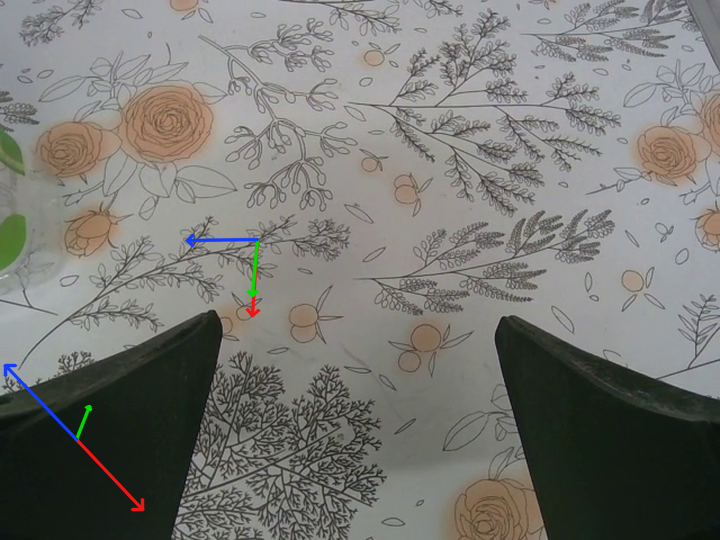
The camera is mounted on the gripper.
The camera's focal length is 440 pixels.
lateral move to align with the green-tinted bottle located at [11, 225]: Left by 4.4in
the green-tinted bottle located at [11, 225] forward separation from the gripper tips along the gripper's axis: 0.8in
